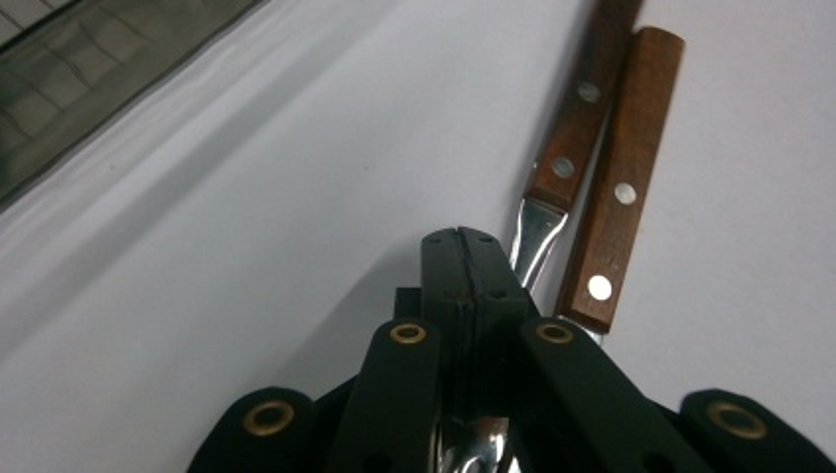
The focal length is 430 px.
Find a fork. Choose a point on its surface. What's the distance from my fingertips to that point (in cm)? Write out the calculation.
Where the fingertips would meet: at (454, 265), depth ≈ 11.4 cm
Fork: at (539, 237), depth ≈ 11.9 cm
Forward = object depth - fingertip depth = 11.9 - 11.4 = 0.5 cm
Right of the fingertips ≈ 2.4 cm
Down from the fingertips ≈ -0.7 cm
Distance = sqrt(forward^2 + right^2 + down^2) = sqrt(0.5^2 + 2.4^2 + (-0.7)^2) = 2.5 cm
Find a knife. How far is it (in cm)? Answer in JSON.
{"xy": [616, 237], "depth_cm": 11.2}
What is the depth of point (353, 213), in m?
0.119
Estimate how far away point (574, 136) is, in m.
0.122
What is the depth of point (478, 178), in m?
0.125
